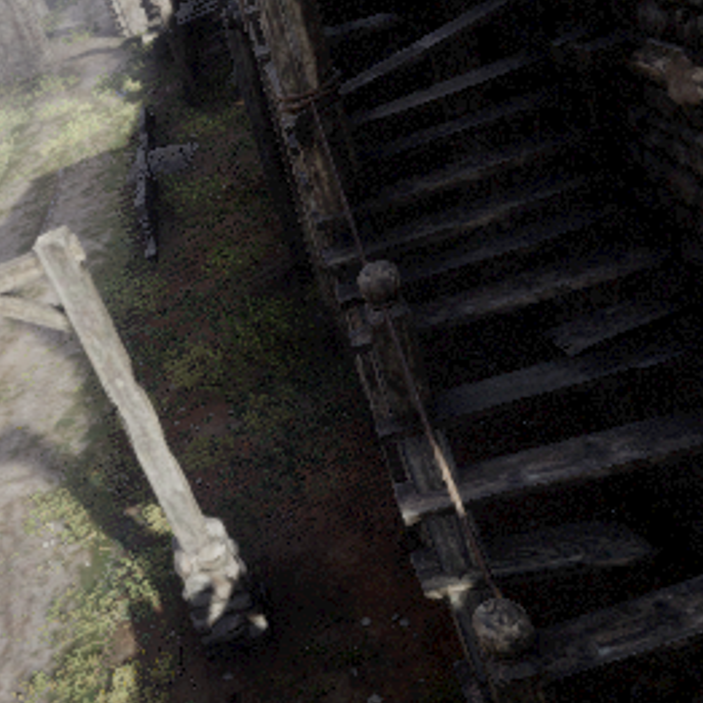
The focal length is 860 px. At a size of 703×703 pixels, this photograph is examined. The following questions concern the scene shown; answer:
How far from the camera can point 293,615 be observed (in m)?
9.44

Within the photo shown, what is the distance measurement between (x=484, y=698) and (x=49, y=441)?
9303mm

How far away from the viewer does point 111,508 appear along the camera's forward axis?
38.0 feet

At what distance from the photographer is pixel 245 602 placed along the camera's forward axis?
354 inches

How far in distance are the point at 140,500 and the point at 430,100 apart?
701 cm

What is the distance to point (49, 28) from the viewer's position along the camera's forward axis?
39.9 m

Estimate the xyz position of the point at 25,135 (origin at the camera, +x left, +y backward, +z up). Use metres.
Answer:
(11.27, -27.64, 7.48)

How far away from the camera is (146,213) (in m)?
18.1

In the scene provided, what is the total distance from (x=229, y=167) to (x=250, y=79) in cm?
721

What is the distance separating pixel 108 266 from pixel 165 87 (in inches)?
478

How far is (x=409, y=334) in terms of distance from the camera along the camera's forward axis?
5.84 metres

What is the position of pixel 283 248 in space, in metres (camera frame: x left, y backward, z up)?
(1.42, -16.52, 2.04)

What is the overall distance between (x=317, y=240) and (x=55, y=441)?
607 centimetres

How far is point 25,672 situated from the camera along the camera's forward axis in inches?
372

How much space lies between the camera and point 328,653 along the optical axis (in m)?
8.77

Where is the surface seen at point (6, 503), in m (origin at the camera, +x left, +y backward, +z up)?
(5.08, -12.08, -2.21)

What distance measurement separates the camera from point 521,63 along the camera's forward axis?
23.4 feet
